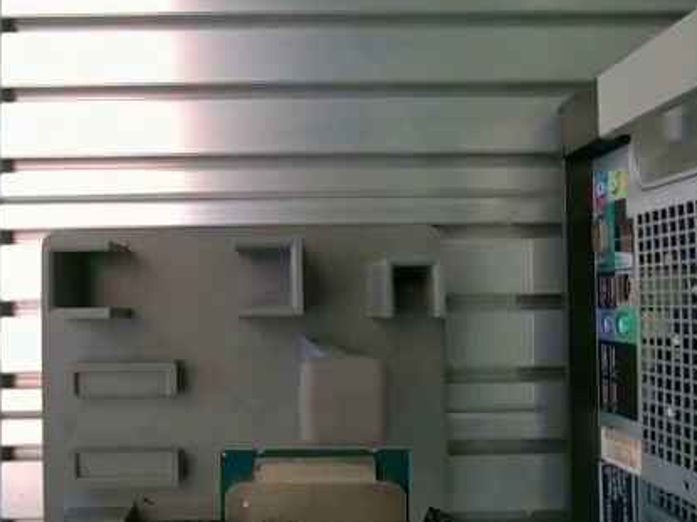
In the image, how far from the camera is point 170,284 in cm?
35.0

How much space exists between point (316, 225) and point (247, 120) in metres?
0.070

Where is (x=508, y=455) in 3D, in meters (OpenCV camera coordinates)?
(0.086, 0.106, 0.368)

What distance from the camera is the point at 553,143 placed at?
0.381 m

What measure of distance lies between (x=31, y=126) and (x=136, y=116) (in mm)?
59

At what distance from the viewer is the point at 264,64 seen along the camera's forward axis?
36.8cm

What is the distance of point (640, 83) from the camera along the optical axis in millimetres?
289

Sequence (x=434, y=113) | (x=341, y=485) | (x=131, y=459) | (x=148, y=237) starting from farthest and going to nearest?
(x=434, y=113) → (x=148, y=237) → (x=131, y=459) → (x=341, y=485)

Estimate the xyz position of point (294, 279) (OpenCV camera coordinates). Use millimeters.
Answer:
(-26, 9, 317)

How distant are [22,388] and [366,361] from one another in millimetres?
224

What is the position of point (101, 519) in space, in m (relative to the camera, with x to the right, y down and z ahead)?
(-0.122, 0.129, 0.315)

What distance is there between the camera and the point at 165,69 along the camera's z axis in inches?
14.27

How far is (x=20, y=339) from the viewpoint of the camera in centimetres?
34.5

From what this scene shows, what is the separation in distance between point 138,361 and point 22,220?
102 mm

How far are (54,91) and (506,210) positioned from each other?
25.8cm

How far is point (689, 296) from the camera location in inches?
11.14

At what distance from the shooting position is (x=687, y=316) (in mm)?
288

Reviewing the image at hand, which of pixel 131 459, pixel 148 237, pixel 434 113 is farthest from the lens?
pixel 434 113

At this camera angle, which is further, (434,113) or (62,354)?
(434,113)

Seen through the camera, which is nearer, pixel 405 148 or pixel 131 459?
pixel 131 459

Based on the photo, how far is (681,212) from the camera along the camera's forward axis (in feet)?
0.955

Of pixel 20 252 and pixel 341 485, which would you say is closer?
pixel 341 485

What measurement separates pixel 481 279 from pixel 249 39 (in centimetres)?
18.3
